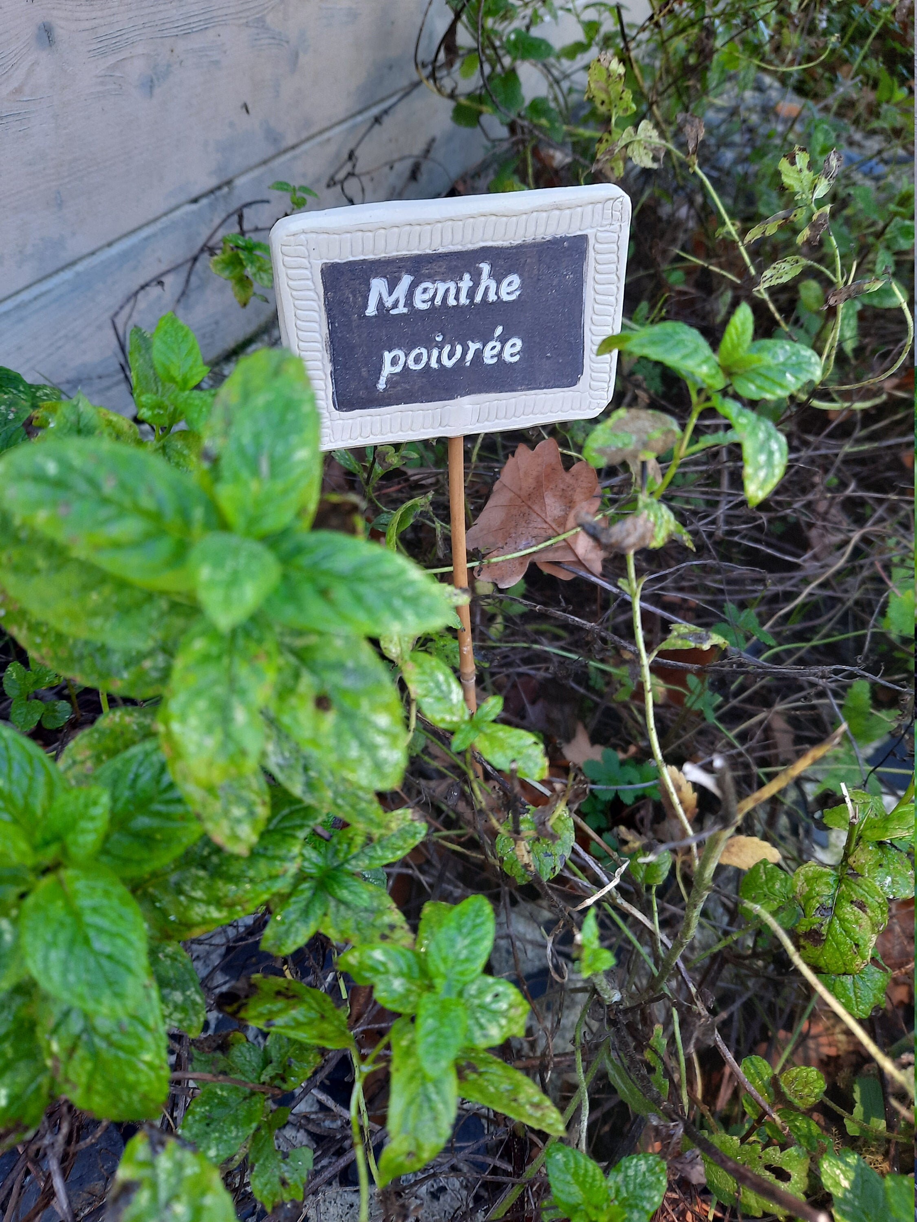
**The green mint leaf seen at (219, 721) width?**
2 cm

**If you measured from the camera, would the green mint leaf seen at (219, 721) or the black chalkboard panel be closer?**
The green mint leaf

**longest dimension the black chalkboard panel**
7 cm

**What's the depth of the wooden stake in soil seen at (461, 565) in this frame?**
32 cm

